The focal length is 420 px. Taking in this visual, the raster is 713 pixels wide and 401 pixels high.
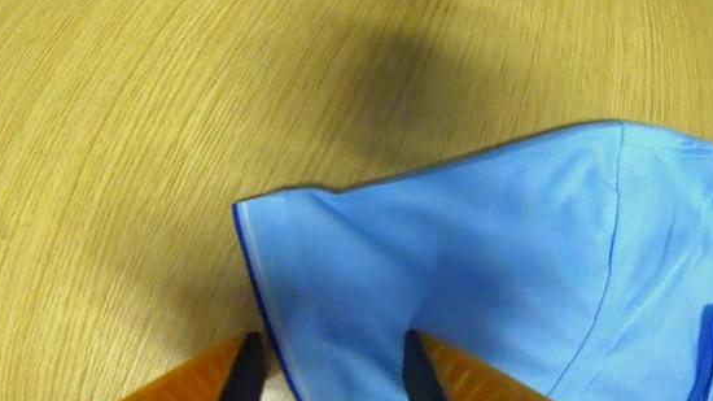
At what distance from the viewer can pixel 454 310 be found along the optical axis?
0.156 metres

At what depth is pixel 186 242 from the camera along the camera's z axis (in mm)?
157

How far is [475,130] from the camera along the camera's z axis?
16.9 centimetres

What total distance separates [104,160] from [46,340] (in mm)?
103

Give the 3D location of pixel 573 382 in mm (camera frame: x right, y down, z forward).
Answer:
(97, 92, 149)

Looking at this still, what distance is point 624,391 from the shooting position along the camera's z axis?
5.87 inches

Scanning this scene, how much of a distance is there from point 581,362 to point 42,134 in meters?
0.281

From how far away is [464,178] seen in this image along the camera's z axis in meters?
0.163

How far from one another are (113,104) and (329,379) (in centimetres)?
16.6

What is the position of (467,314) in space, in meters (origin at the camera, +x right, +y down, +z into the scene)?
(0.044, 0.052, 0.156)

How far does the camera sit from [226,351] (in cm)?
13.2

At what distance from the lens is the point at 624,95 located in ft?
0.569

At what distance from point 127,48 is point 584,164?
0.733 ft

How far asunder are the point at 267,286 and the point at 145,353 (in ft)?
0.216

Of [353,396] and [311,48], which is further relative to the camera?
[311,48]

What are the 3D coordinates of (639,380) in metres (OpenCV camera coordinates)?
(0.140, 0.101, 0.150)

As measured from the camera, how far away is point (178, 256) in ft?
0.510

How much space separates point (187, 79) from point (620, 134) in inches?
7.97

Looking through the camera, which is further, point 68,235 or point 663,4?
point 663,4

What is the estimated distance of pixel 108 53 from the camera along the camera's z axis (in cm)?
16.8
